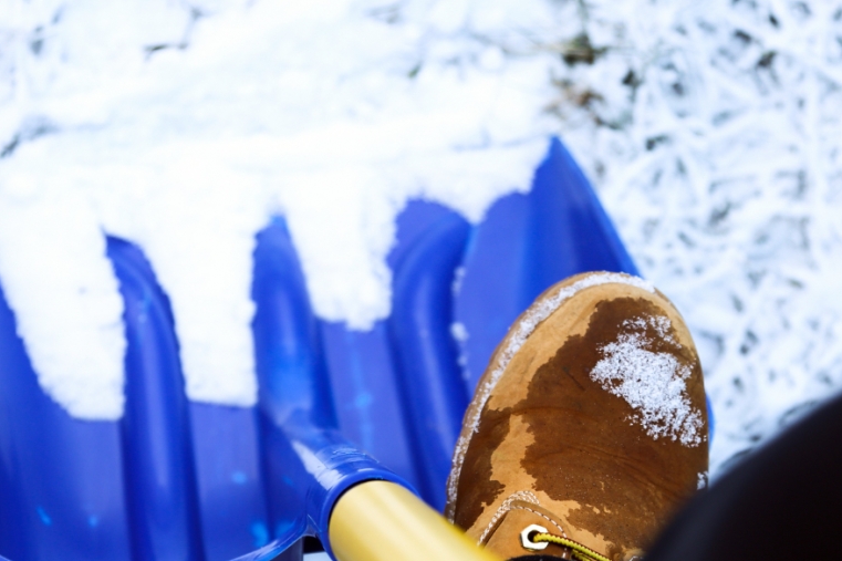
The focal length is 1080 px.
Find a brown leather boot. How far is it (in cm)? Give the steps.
Pixel: (582, 425)
Endpoints: (516, 554), (654, 289)
Apparent size = sqrt((654 - 516)**2 + (554 - 289)**2) = 299 px
Physical size ~ 13.8 cm
Distance from the camera = focal length * physical size / apparent size = 1080 * 13.8 / 299 = 49.8 cm
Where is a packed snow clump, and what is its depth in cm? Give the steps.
Pixel: (651, 378)
Endpoints: (623, 323), (688, 446)
Apparent size = sqrt((688 - 623)**2 + (446 - 323)**2) = 139 px
Physical size ~ 6.4 cm
Distance from the camera = focal length * physical size / apparent size = 1080 * 6.4 / 139 = 49.7 cm
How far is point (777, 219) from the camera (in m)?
0.624
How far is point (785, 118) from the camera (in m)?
0.633
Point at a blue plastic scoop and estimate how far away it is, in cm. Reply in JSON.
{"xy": [206, 457], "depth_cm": 53.1}
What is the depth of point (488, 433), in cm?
49.6
